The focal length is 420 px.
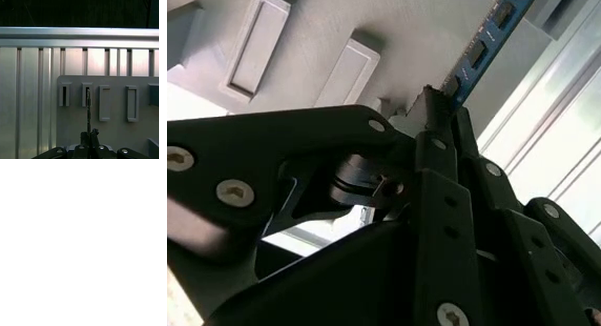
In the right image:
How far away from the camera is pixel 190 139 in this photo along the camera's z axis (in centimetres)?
8.4

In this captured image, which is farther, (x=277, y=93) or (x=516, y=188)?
(x=516, y=188)

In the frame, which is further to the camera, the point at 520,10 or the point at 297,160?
the point at 520,10

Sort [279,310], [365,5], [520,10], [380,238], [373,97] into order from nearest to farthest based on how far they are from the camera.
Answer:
1. [279,310]
2. [380,238]
3. [520,10]
4. [365,5]
5. [373,97]

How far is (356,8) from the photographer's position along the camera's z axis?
0.201 m

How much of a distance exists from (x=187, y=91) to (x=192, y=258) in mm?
187

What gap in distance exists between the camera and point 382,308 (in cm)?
7.2

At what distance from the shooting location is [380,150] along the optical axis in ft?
0.369

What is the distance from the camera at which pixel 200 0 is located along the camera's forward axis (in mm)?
203

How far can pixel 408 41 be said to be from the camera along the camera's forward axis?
208mm

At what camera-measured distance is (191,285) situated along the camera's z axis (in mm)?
71

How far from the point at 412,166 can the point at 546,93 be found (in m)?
0.146

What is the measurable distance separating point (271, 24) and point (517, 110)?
13.9 centimetres

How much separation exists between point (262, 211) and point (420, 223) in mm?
30

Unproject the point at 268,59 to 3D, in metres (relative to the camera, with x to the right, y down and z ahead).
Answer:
(-0.057, -0.051, 0.208)

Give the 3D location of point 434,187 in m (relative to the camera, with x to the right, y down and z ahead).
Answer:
(0.012, 0.006, 0.097)

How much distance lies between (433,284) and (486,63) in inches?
3.92

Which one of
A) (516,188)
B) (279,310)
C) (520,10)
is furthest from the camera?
(516,188)

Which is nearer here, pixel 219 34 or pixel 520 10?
pixel 520 10

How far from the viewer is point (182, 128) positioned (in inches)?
3.36

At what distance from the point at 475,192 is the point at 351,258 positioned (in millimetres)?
52

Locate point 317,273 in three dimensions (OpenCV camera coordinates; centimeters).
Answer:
(-1.1, 1.9, 7.2)

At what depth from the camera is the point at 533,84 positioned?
0.736 ft
